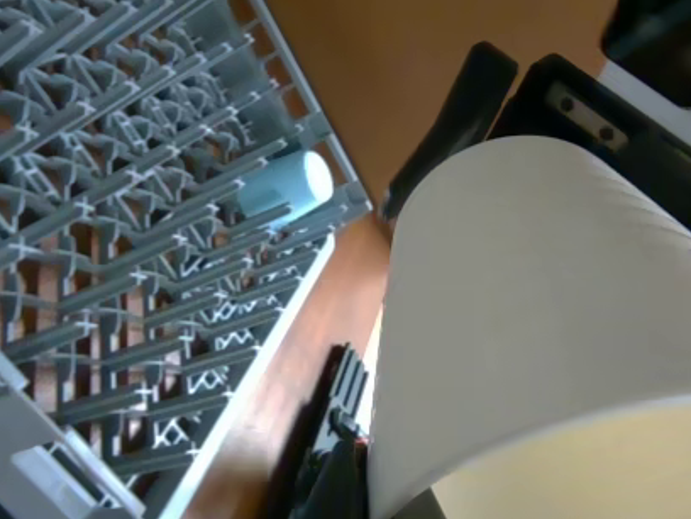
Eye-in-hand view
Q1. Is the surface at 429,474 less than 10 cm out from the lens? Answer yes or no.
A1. Yes.

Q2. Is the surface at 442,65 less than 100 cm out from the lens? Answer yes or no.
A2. Yes.

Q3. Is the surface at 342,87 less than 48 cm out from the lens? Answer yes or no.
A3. No.

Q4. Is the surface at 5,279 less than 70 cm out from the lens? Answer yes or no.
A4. Yes.

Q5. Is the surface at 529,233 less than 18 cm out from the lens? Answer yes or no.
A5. Yes.

